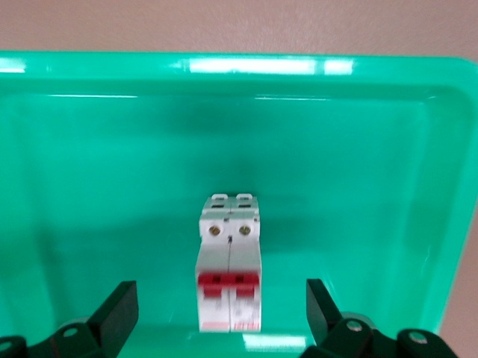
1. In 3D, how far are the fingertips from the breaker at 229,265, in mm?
Looks like 17 millimeters.
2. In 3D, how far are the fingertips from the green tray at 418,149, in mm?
Looks like 158 millimeters.
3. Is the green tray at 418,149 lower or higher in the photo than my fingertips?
The green tray at 418,149 is higher in the photo.
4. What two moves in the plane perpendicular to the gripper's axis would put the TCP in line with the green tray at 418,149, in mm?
Move the gripper 132 millimeters to the right and 76 millimeters up.
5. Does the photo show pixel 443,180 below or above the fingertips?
Pixel 443,180 appears above the fingertips in the photo.
